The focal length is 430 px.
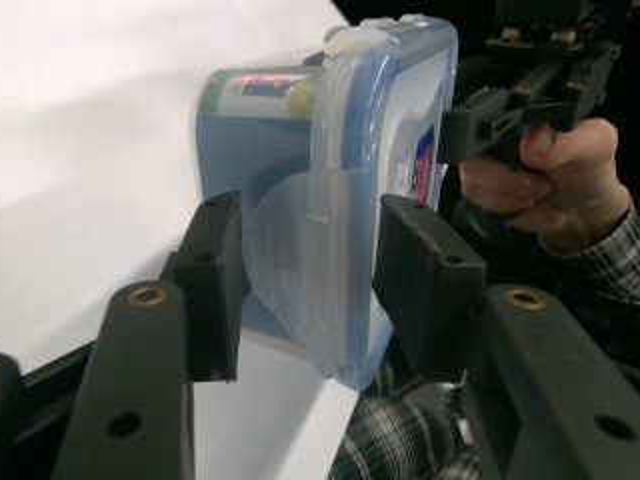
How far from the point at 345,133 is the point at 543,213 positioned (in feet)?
0.74

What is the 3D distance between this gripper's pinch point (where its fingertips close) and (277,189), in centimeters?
2.7

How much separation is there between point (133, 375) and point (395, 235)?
64 mm

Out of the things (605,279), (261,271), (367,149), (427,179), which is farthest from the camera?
(605,279)

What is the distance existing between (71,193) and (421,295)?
133 mm

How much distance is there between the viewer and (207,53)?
26.9 centimetres

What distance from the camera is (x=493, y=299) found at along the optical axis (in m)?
0.08

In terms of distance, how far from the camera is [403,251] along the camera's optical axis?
96 millimetres

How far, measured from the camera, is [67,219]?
5.77 inches

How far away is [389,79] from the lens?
0.11 m

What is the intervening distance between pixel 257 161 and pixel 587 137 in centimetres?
19.0

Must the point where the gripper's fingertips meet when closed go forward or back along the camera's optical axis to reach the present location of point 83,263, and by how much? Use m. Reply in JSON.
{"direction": "forward", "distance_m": 0.030}

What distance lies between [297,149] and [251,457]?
0.368ft

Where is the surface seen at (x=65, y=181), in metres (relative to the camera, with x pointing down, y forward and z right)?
(-0.022, 0.153, -0.095)

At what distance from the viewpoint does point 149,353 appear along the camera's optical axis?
0.06 metres

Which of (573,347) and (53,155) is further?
(53,155)

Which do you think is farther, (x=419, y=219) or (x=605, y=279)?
(x=605, y=279)

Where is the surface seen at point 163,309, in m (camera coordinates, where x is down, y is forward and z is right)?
(0.011, 0.069, -0.026)

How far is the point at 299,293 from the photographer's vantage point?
13.2 cm

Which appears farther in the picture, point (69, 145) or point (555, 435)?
point (69, 145)

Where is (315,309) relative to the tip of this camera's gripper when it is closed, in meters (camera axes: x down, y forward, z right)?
(0.014, 0.017, -0.002)

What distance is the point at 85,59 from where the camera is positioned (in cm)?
18.9

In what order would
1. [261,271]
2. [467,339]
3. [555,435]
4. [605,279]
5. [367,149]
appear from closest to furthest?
[555,435] < [467,339] < [367,149] < [261,271] < [605,279]

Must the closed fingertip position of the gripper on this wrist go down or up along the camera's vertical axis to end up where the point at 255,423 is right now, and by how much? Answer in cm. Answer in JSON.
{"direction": "down", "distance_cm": 6.4}

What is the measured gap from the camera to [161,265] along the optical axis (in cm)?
16.7

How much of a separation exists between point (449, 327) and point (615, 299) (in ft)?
1.01

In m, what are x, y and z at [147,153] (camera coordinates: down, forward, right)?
(-0.040, 0.190, -0.079)
